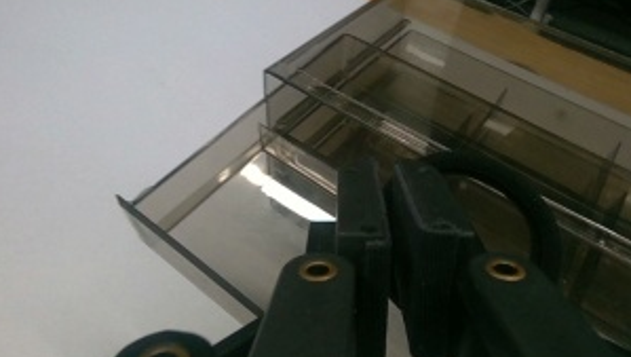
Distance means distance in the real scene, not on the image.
The distance of the spot at (119,20) from the spot at (477,163) is about 38.0 centimetres.
Between the spot at (477,163) and the spot at (20,68), the one more in the foreground is the spot at (477,163).
From the viewpoint of this photo, the spot at (594,55) is 23.7 centimetres away.
By my estimate, the spot at (72,151) is 29.9 centimetres from the camera.
The camera sees the spot at (134,262) at a depth of 25.1 centimetres.
Looking through the camera, the spot at (119,20) is about 39.7 centimetres away.
From the viewpoint of this photo, the spot at (125,32) is 38.6 centimetres away.
